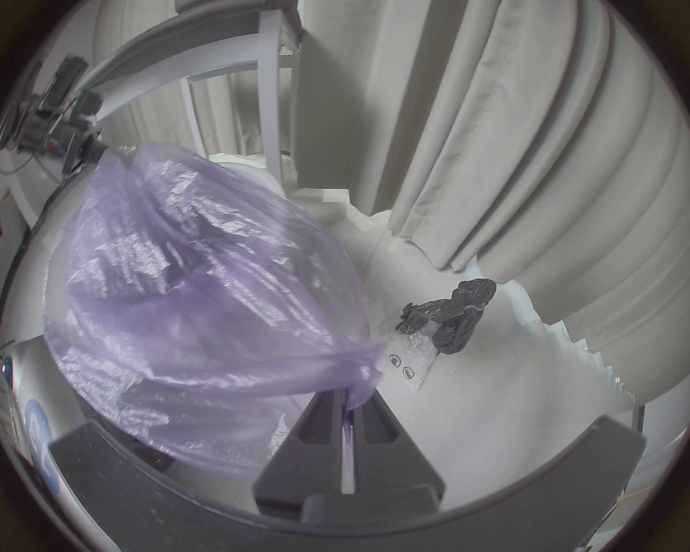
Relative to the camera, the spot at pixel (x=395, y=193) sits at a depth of 44.2 cm.
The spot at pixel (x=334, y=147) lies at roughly 42.0 cm from the camera.
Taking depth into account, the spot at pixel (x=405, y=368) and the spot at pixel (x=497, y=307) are 35.3 cm apart.
